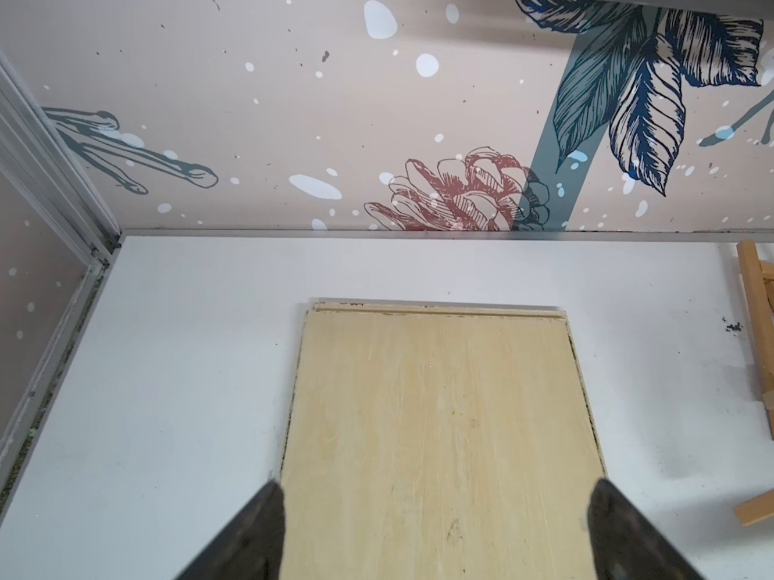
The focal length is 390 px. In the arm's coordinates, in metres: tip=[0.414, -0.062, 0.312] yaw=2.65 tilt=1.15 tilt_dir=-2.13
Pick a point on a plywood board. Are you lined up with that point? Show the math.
Plywood board: pixel (443, 468)
Spot straight below the gripper: (386, 575)
Gap right in the picture ~ 0.046 m
Gap up in the picture ~ 0.073 m
Picture right, in the arm's axes = (cos(yaw), sin(yaw)) = (cos(2.65), sin(2.65)) = (-0.882, 0.472)
Picture up, in the arm's axes = (-sin(yaw), cos(yaw)) = (-0.472, -0.882)
Move = gap right * picture right + gap up * picture up = 0.046 * (-0.882, 0.472) + 0.073 * (-0.472, -0.882) = (-0.075, -0.043) m
New position = tip + move = (0.414, -0.062) + (-0.075, -0.043) = (0.339, -0.105) m
Distance to move = sqrt((-0.075)**2 + (-0.043)**2) = 0.086 m
Lined up (within 0.02 m)? 0.086 >= 0.02, so no
